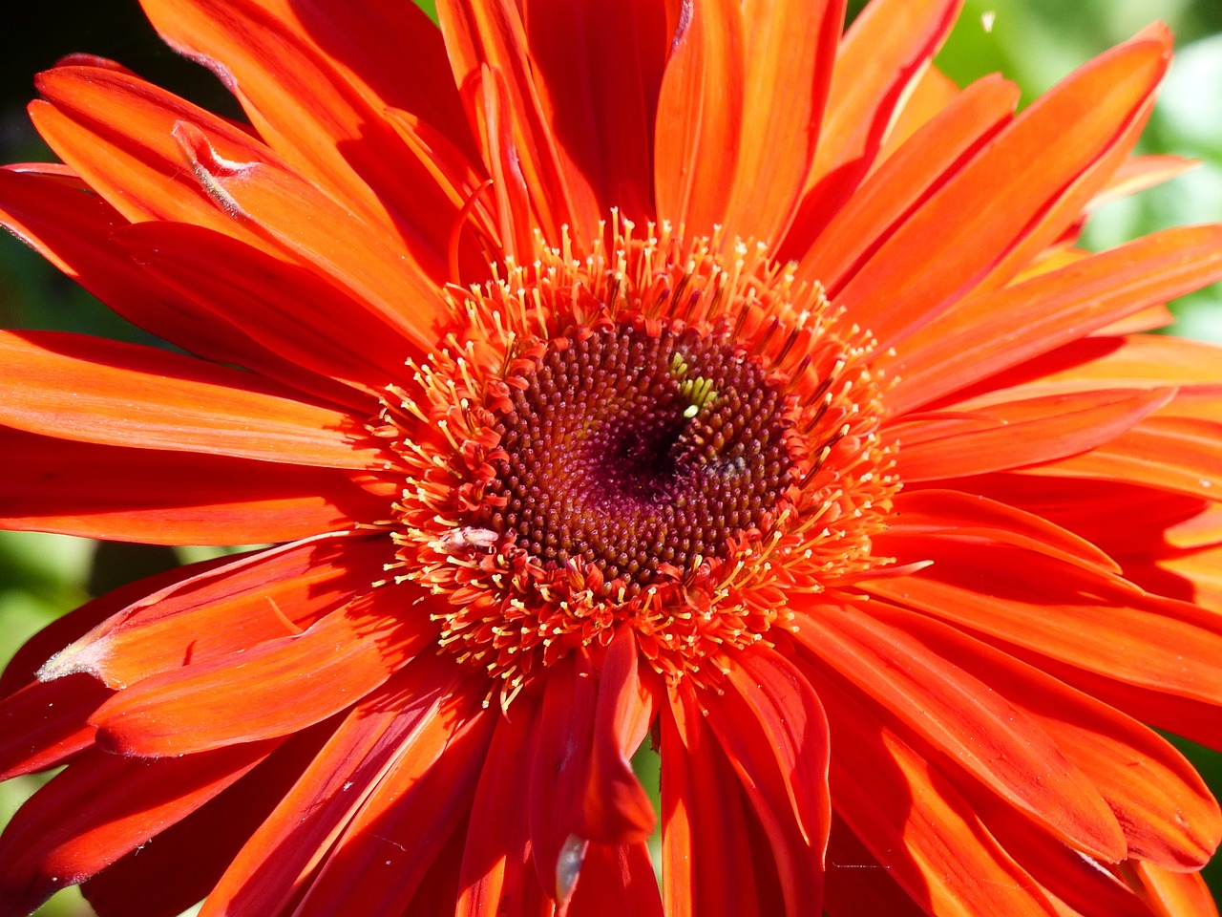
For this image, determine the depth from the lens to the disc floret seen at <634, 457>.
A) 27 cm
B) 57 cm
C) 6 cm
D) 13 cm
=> D
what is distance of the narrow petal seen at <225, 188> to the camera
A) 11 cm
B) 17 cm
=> A
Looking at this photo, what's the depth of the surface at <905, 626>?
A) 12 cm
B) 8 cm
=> A
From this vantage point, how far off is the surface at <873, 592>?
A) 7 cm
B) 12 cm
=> B
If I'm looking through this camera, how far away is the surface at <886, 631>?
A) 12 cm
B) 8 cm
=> A
